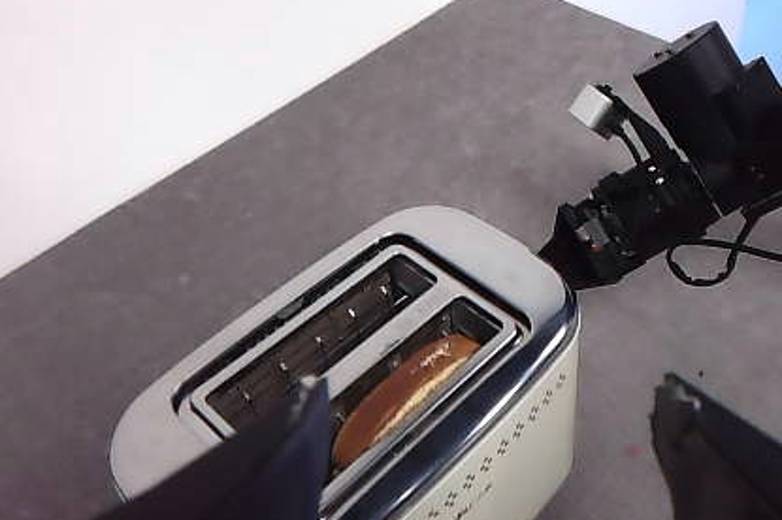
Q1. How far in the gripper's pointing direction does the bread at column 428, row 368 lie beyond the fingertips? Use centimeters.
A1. 29.8 cm.

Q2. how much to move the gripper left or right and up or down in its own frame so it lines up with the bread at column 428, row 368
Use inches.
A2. Left 1.4 in, then down 6.2 in.

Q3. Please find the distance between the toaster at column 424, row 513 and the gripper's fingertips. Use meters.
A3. 0.321 m.

